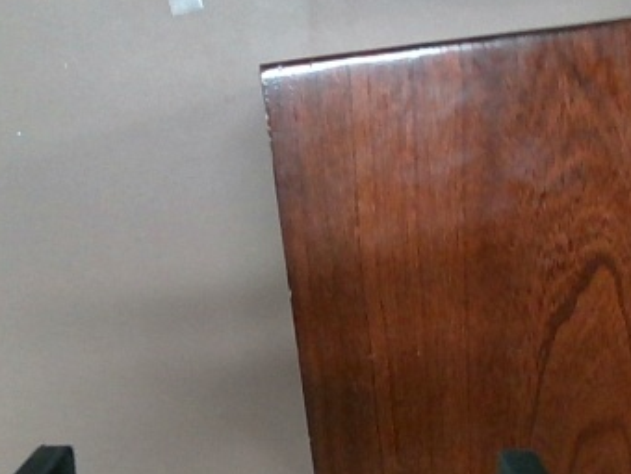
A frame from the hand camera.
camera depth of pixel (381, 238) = 14.1 inches.
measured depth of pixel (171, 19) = 21.2 inches.
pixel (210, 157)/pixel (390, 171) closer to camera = Pixel (390, 171).
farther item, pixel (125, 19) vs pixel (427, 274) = Pixel (125, 19).
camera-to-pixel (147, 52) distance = 21.3 inches.
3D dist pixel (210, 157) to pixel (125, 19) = 4.8 inches.
